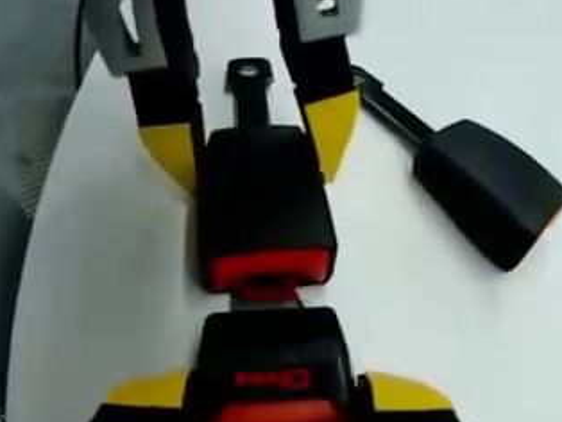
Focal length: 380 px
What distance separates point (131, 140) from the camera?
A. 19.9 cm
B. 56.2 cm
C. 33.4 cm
A

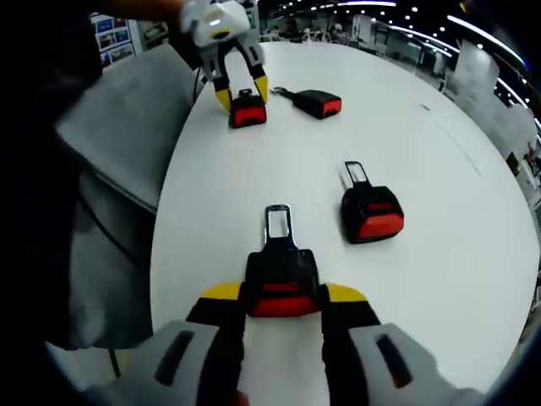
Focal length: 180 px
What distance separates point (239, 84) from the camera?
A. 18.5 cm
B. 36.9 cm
B

